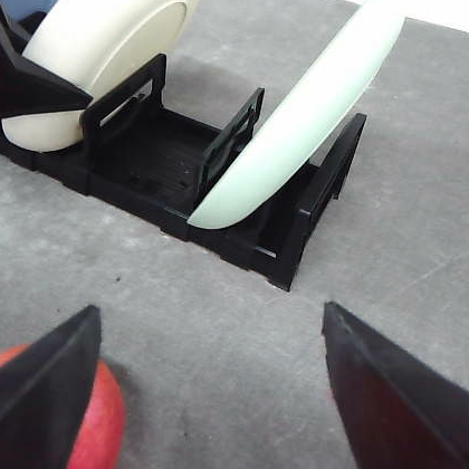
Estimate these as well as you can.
1. What's the overall length of the white plate at [322, 97]? Give it in inches.
6.0 inches
2. Looking at this photo, what's the depth of the white plate at [322, 97]? Give it in inches.
9.4 inches
